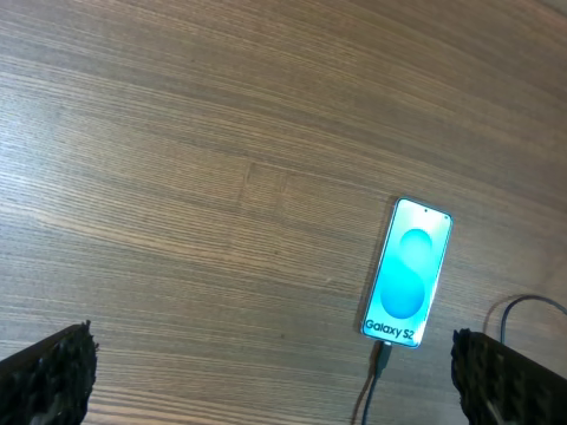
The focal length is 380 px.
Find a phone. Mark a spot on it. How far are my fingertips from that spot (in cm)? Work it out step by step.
Where the fingertips would meet: pixel (278, 349), depth ≈ 9.5 cm
Phone: pixel (405, 281), depth ≈ 39.4 cm
Forward = object depth − fingertip depth = 39.4 − 9.5 = 29.9 cm
Right of the fingertips ≈ 12.8 cm
Down from the fingertips ≈ 3.6 cm
Distance = √(forward² + right² + down²) = √(29.9² + 12.8² + 3.6²) = 32.7 cm
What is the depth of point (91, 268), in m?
0.322
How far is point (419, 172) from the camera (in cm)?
40.9
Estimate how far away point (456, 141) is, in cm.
42.2
